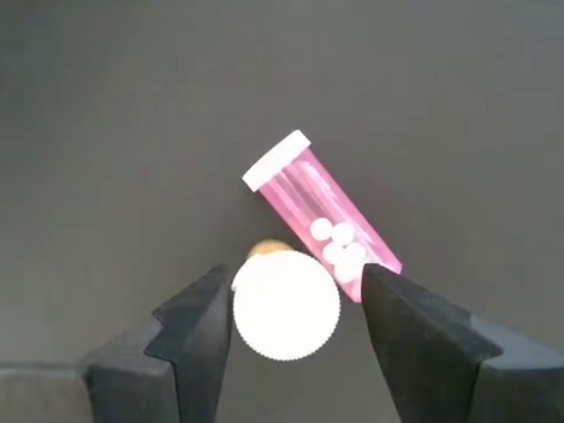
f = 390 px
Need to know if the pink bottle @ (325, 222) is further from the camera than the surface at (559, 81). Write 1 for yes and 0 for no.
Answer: 0
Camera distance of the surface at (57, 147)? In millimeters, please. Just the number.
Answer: 154
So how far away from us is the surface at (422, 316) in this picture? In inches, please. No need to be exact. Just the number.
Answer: 3
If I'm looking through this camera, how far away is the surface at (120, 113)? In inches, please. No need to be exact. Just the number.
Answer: 6
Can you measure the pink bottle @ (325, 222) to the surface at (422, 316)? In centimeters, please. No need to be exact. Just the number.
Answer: 7
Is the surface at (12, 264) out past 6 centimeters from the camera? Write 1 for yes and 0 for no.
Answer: 1
